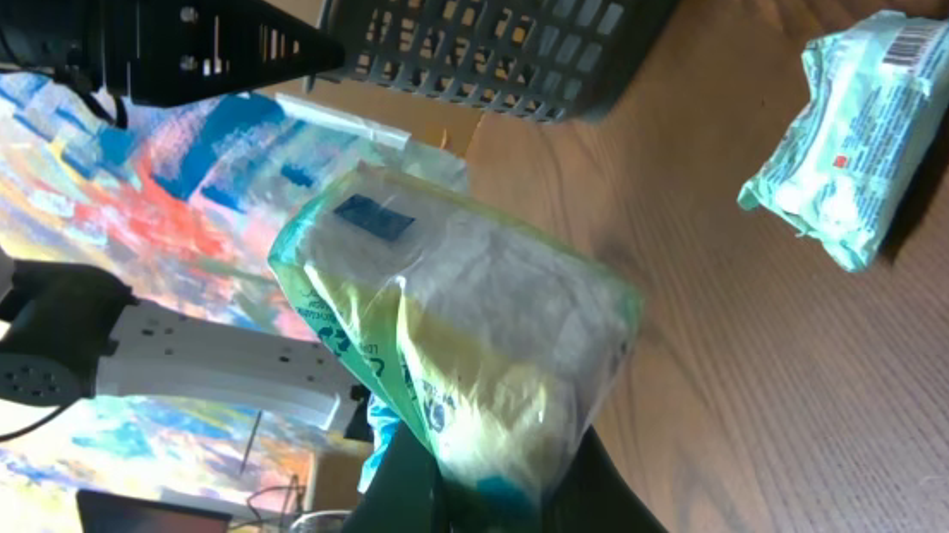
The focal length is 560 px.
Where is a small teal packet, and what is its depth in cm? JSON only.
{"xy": [886, 67], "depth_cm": 24.6}
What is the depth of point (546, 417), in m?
0.066
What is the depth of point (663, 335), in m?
0.387
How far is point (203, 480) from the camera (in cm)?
171.3
